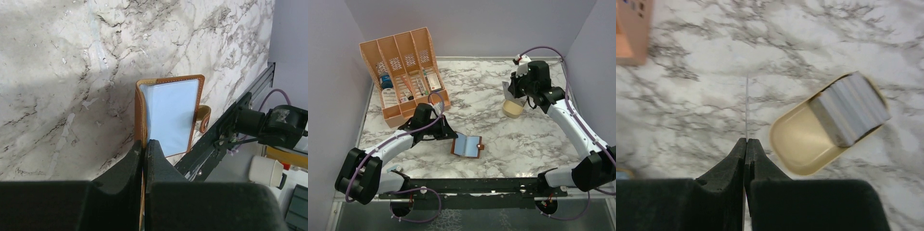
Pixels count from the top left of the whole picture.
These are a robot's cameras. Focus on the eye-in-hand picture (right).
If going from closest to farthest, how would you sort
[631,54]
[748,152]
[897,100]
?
1. [748,152]
2. [631,54]
3. [897,100]

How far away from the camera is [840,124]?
1.014 ft

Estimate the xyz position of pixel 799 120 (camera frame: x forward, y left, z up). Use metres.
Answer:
(0.366, -0.050, -0.009)

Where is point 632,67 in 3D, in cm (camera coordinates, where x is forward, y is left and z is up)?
(38.1, 26.2, 9.1)

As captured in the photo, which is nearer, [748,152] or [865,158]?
[748,152]

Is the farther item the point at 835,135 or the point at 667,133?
the point at 667,133

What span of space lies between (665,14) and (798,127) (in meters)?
0.334

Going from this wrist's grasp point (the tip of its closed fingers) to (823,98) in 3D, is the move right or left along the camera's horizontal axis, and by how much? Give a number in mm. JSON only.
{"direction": "right", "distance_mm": 94}

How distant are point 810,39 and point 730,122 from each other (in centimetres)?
21.0

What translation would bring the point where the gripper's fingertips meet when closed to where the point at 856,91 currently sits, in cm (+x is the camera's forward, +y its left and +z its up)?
(16.6, -14.3, 5.5)

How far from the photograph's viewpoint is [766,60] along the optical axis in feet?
1.254

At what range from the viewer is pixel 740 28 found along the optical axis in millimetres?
389

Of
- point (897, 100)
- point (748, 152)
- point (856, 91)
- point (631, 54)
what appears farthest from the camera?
point (897, 100)

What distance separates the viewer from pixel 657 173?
0.360 m

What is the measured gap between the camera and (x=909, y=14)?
39.1 cm

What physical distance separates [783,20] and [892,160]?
1.032 ft

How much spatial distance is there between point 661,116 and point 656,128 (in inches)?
0.91

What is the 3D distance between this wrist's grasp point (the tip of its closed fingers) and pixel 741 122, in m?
0.225

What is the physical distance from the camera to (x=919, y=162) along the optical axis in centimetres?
36.2

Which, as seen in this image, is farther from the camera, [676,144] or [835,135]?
[676,144]

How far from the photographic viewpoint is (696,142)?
366 millimetres

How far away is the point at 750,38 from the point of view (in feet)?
1.269

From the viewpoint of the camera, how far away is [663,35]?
1.273 ft

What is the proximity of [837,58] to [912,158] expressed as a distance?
0.214 m

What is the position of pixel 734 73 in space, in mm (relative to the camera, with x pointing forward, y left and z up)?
(380, 66, 77)

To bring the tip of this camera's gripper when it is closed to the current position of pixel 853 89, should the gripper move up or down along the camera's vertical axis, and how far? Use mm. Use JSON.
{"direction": "up", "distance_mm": 58}
